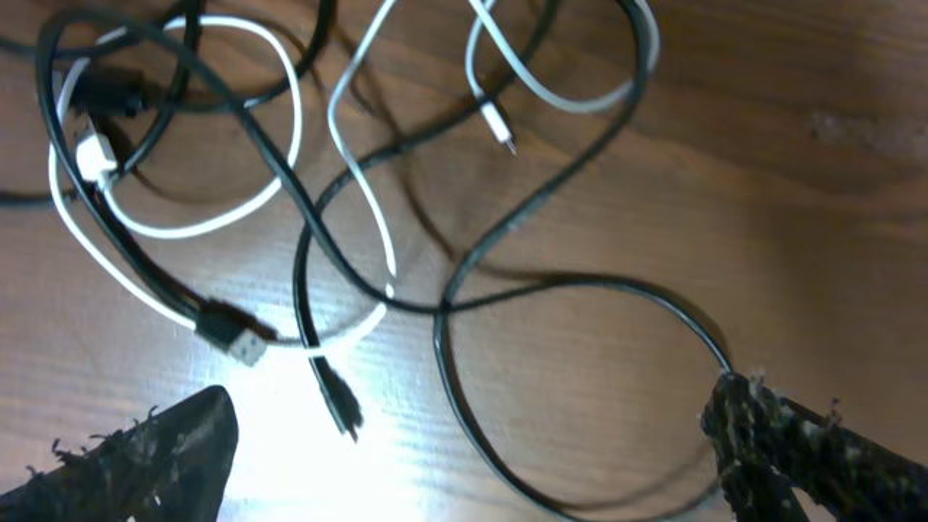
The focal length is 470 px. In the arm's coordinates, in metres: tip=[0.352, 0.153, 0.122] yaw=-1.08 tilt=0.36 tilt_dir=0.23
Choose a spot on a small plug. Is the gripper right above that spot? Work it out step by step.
Small plug: at (490, 110)
Spot straight below the gripper: (434, 309)
Offset right in the image ≈ 0.025 m
Offset up in the image ≈ 0.092 m
Image right, in the arm's axes = (cos(yaw), sin(yaw)) = (cos(-1.08), sin(-1.08)) = (0.471, -0.882)
Image up, in the arm's axes = (-sin(yaw), cos(yaw)) = (0.882, 0.471)
Move = offset right × image right + offset up × image up = 0.025 × (0.471, -0.882) + 0.092 × (0.882, 0.471) = (0.093, 0.021) m
New position = tip + move = (0.352, 0.153) + (0.093, 0.021) = (0.445, 0.174) m
Distance to move = √(0.093² + 0.021²) = 0.095 m
Lined up (within 0.02 m)? 0.095 ≥ 0.02, so no
